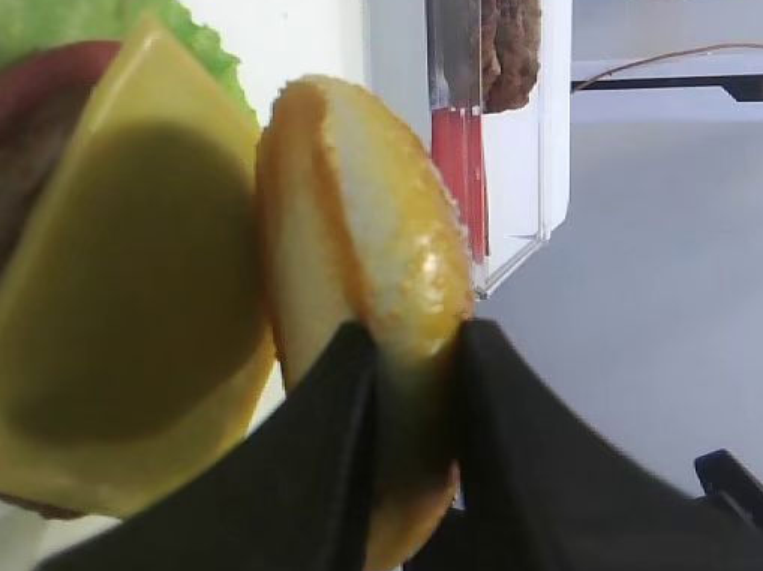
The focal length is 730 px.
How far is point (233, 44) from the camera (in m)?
0.25
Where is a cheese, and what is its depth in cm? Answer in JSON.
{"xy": [113, 372], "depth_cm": 14.6}
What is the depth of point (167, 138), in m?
0.15
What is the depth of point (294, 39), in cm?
28.2
